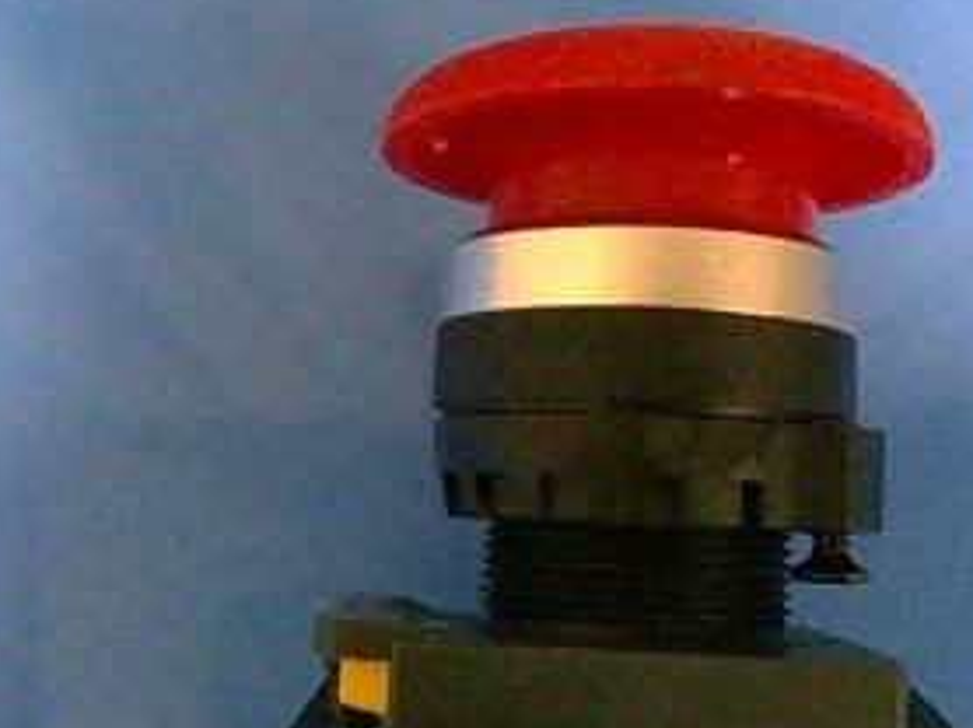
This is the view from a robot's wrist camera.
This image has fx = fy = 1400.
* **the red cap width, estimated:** 1.2 cm
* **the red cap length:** 3.5 cm
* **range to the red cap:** 8.5 cm
